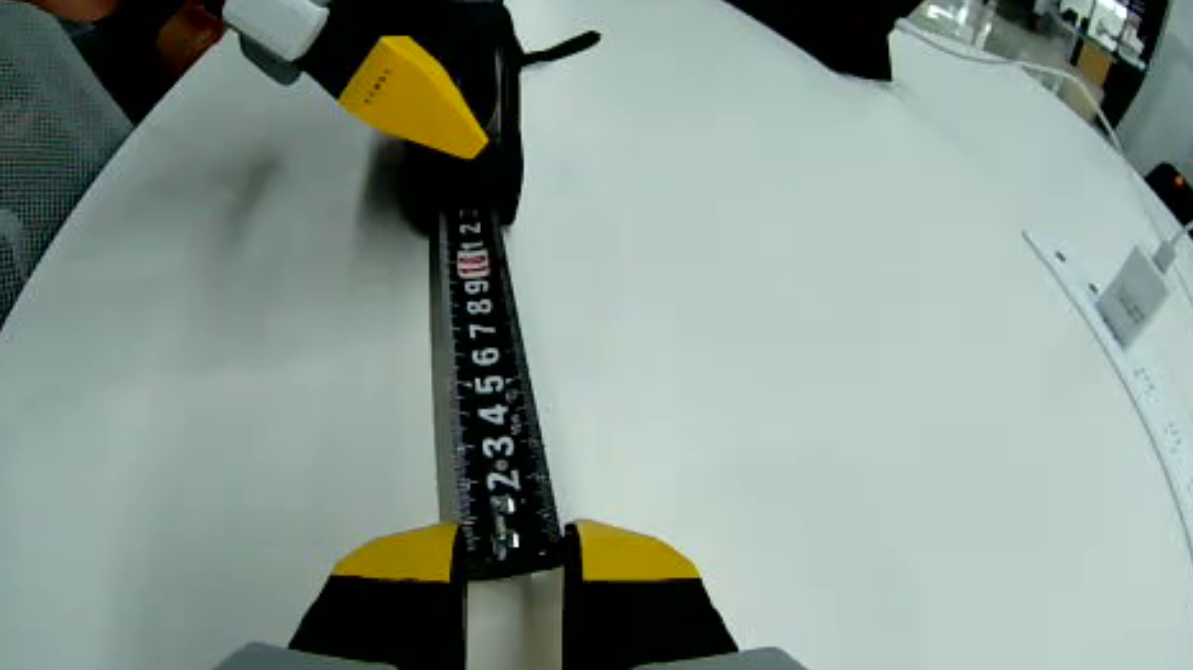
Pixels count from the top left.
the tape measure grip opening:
2 cm
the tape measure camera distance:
12 cm
